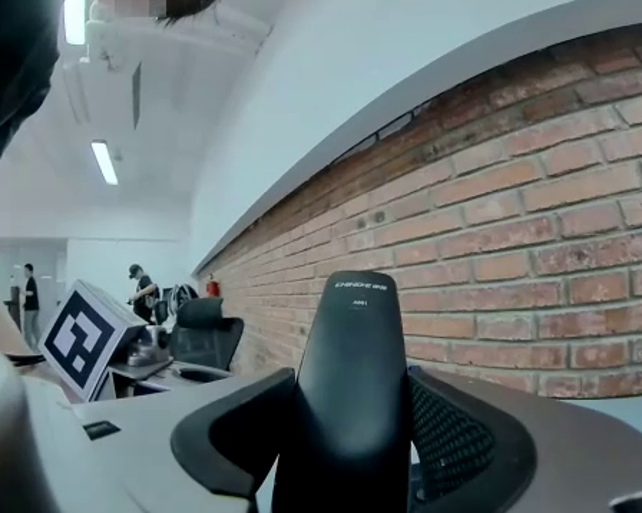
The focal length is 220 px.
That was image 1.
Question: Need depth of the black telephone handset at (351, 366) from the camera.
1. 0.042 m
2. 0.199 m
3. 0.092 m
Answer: 3

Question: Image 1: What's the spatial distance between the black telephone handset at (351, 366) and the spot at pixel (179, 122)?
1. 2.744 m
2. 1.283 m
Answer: 1

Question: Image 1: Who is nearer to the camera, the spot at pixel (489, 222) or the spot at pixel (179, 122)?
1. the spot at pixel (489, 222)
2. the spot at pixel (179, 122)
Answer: 1

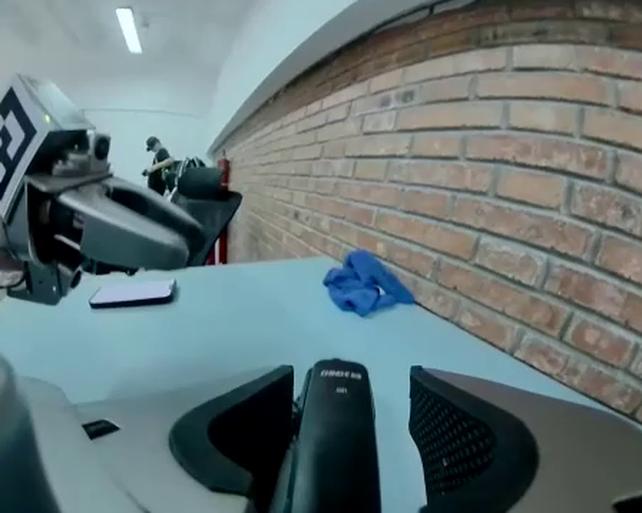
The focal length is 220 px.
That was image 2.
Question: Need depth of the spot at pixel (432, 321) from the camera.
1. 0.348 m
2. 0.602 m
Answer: 1

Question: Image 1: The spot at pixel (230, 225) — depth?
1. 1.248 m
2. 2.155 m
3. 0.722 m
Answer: 1

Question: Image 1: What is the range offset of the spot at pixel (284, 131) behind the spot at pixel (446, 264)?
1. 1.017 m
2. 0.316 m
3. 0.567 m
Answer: 2

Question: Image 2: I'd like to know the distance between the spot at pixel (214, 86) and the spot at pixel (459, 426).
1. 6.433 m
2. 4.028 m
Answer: 2

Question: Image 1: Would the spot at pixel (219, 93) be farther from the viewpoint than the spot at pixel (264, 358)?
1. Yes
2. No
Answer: 1

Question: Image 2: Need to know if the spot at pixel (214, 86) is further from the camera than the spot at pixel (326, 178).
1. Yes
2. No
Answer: 1

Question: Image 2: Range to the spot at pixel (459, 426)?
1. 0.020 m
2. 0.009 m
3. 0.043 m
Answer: 3

